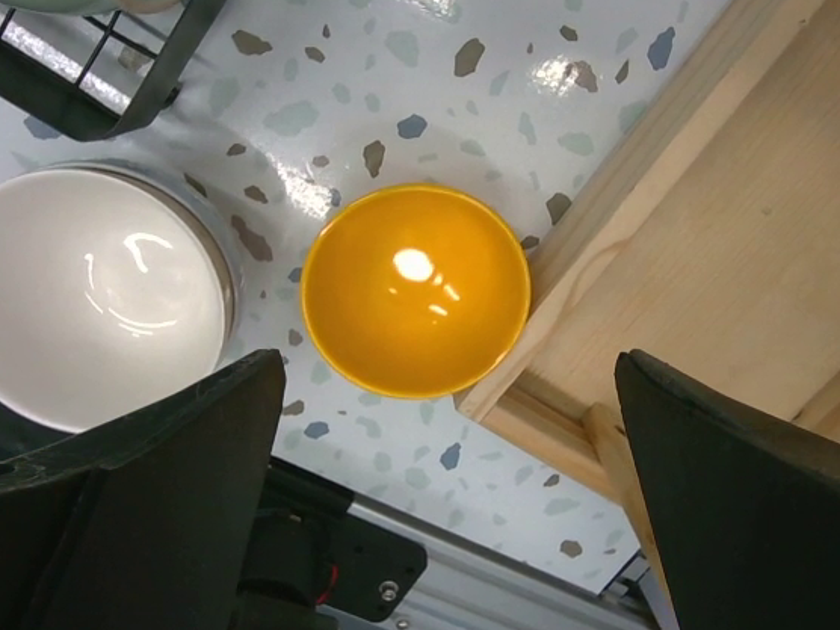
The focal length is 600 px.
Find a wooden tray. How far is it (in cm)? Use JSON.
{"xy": [741, 245], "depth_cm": 35.1}
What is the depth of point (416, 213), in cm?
29.5
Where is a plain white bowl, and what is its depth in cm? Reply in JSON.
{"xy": [94, 310], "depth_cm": 29.9}
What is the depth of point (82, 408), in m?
0.271
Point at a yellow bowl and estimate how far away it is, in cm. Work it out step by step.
Pixel: (416, 287)
Edge pixels: (336, 369), (493, 212)
Span in the image = √((493 - 336)² + (369 - 212)²) = 222 px
Physical span ≈ 11.0 cm
Distance from the camera = focal length × physical span / span in the image = 600 × 11.0 / 222 = 29.7 cm
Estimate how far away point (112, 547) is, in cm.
7.6
